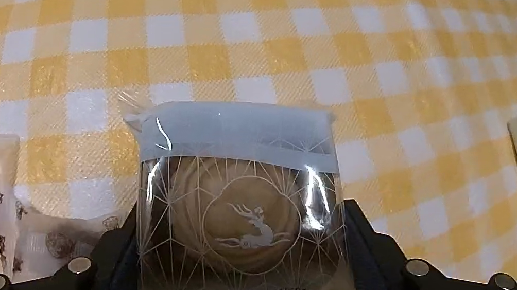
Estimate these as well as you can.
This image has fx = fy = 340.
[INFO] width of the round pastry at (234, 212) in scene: 4cm
